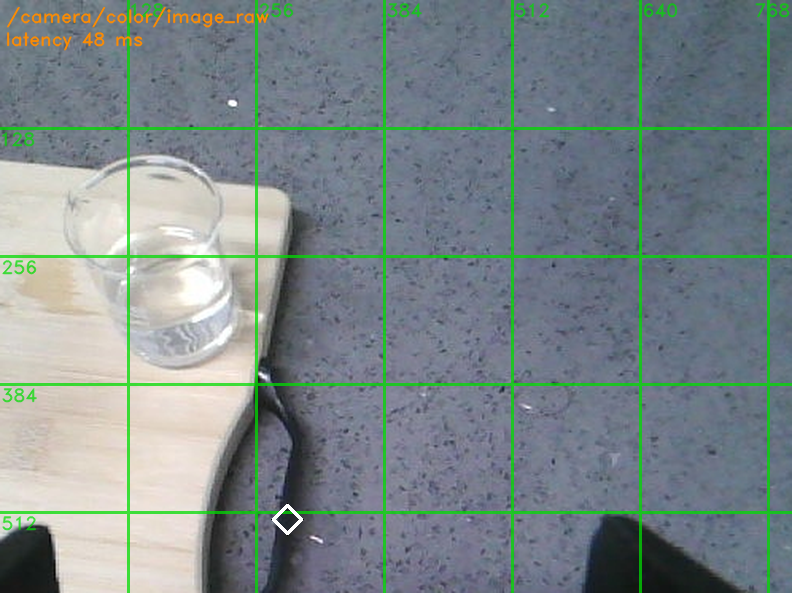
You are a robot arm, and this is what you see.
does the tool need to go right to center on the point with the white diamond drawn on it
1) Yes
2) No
2
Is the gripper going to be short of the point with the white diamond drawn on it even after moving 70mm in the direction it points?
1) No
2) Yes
2
